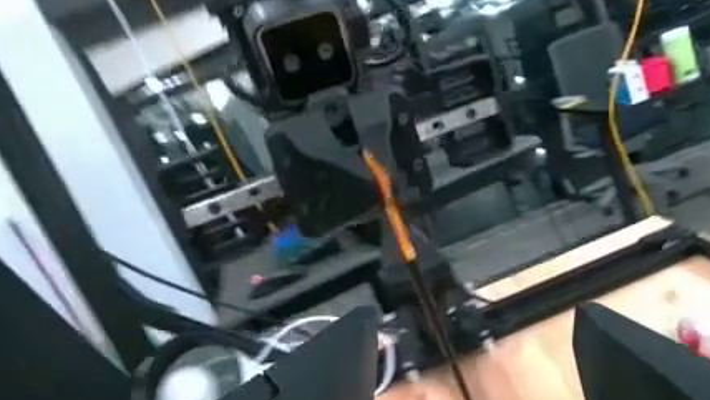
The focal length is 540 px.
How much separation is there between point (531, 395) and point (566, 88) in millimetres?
3074

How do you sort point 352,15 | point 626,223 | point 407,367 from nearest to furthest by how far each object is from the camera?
point 352,15, point 407,367, point 626,223

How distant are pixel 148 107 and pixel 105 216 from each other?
0.785 metres

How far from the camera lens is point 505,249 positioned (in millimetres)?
3320

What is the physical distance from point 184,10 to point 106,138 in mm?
965

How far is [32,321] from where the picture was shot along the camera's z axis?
305.0 cm

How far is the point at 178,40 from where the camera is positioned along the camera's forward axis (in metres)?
3.761

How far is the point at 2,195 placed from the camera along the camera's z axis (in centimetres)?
344.4

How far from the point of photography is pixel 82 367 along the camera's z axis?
3.155m

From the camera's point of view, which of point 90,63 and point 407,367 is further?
point 90,63

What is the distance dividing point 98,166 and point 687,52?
3414 mm

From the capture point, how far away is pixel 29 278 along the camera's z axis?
136.20 inches

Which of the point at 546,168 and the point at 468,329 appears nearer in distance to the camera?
the point at 468,329

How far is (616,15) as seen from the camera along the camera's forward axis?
3550 mm

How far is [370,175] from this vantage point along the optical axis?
0.224 m

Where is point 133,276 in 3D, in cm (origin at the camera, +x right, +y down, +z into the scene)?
(-27.6, 9.8, 72.4)

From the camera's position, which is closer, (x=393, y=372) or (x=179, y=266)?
(x=393, y=372)

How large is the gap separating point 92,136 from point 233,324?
3.035 m

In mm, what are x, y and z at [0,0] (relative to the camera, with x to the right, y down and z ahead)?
(-2055, -1163, 3561)

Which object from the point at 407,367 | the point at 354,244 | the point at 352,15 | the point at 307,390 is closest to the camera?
the point at 307,390

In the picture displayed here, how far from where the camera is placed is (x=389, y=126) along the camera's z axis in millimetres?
256

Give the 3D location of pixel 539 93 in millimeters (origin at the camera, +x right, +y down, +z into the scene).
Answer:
(1323, -759, 3728)

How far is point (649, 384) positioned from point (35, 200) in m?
0.720
